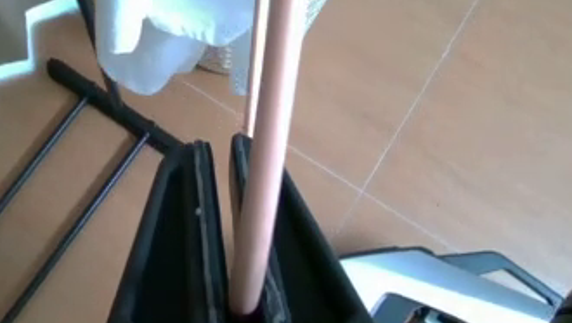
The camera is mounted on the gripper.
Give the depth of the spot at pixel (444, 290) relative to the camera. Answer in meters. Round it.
0.95 m
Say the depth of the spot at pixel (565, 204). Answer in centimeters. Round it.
131 cm
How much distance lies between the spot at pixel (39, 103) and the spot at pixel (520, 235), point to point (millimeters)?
1080 mm
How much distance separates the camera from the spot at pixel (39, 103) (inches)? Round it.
48 in
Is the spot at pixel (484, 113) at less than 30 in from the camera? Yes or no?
No
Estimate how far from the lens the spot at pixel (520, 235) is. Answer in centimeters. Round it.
127 cm
